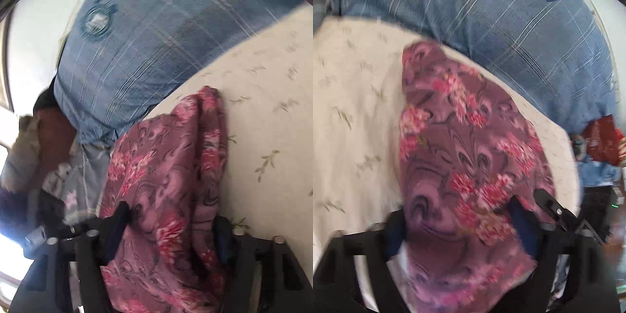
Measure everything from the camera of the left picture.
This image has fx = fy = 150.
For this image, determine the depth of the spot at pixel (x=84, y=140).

0.600 m.

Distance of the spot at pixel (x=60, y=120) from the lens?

0.695 m.

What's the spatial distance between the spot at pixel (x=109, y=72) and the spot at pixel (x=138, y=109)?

0.152 m.

